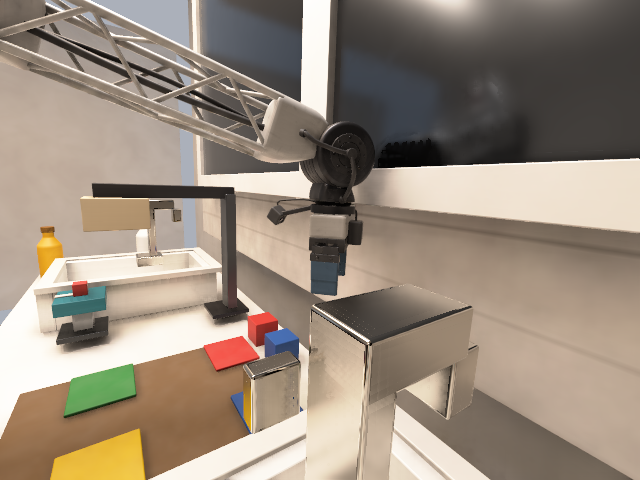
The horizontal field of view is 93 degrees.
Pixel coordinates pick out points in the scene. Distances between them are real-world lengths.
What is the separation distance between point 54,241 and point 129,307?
55.2 cm

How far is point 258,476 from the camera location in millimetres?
271

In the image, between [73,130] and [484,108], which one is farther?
[73,130]

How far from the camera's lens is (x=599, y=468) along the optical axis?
45.0 centimetres

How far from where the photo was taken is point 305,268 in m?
0.866

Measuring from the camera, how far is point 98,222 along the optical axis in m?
0.620

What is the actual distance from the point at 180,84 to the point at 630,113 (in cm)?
46.5

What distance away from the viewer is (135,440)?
395 mm

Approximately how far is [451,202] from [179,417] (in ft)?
1.605

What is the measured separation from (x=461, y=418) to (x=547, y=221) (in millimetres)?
522

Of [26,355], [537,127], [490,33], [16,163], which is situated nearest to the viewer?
[537,127]

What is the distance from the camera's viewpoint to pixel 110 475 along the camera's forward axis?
34.7 cm

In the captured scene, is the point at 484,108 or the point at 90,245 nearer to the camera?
the point at 484,108

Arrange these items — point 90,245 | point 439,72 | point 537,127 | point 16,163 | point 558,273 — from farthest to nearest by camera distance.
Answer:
point 90,245 > point 16,163 > point 439,72 > point 558,273 > point 537,127

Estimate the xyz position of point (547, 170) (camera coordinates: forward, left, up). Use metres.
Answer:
(0.295, -0.222, 0.068)

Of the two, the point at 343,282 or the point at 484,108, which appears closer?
the point at 484,108

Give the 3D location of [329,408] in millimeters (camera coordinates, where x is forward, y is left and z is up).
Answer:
(142, -4, -80)

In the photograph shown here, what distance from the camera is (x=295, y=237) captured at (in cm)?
90.3

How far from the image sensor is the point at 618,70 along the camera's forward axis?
260 mm

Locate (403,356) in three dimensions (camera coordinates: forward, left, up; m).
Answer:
(0.129, -0.036, -0.050)

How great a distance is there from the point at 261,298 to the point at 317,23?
3.926 feet

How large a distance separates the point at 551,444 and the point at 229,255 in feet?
2.467

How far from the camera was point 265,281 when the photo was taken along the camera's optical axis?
1.447 meters
